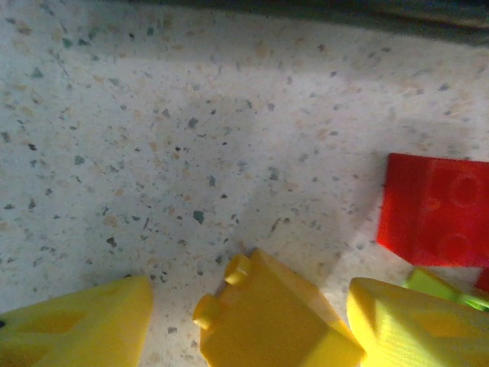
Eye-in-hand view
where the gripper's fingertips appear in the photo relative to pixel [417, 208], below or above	below
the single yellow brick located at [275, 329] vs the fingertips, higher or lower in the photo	lower
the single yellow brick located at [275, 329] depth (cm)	7.8
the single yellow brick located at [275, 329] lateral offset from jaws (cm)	0.7 to the right
